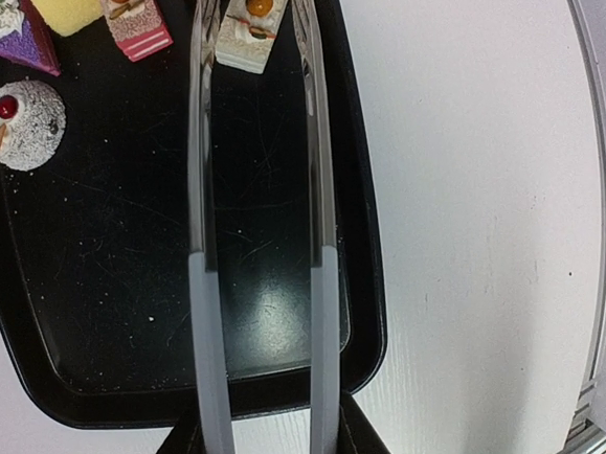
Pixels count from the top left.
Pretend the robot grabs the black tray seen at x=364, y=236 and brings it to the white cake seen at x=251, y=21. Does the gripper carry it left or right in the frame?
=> left
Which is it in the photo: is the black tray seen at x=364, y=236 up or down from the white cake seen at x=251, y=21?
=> down
